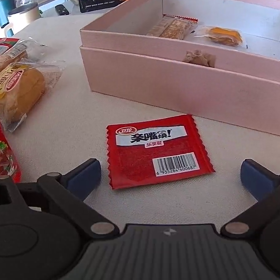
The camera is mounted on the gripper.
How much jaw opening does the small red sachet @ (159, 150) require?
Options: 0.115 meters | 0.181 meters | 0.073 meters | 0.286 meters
0.073 meters
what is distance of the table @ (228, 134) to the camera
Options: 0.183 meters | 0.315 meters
0.183 meters
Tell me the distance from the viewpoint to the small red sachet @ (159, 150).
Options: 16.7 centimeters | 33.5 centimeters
16.7 centimeters
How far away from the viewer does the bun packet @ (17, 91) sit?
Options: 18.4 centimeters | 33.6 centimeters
18.4 centimeters
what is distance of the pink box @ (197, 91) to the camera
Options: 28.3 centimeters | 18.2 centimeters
18.2 centimeters
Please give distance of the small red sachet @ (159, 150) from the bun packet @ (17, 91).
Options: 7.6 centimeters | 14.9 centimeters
14.9 centimeters
